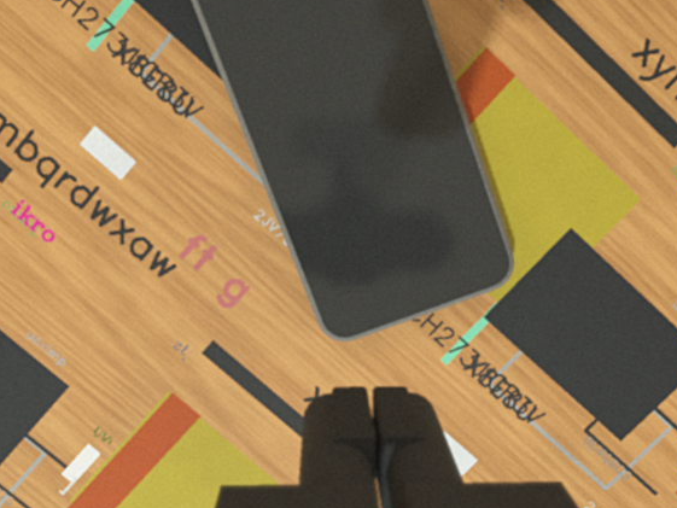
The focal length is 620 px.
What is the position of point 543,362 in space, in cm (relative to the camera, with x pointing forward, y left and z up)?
(23.6, -7.7, -4.1)

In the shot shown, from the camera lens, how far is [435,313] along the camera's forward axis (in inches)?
9.15

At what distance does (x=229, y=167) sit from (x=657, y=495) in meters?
0.21

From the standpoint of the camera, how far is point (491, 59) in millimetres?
216

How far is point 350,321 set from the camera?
224 millimetres

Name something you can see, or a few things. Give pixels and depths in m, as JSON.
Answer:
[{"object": "phone", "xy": [354, 130], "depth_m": 0.212}]

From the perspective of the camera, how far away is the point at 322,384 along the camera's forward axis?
0.778ft

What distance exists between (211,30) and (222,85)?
0.062ft

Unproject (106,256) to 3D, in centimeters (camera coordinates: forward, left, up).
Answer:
(22.8, 8.5, -0.1)

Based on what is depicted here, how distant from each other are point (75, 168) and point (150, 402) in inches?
3.62

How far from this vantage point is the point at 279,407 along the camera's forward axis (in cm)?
23.9

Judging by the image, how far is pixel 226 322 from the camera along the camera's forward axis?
23.3 cm

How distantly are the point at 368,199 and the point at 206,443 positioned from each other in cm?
11.3

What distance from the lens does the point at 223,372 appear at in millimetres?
236

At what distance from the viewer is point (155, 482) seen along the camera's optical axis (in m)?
0.24
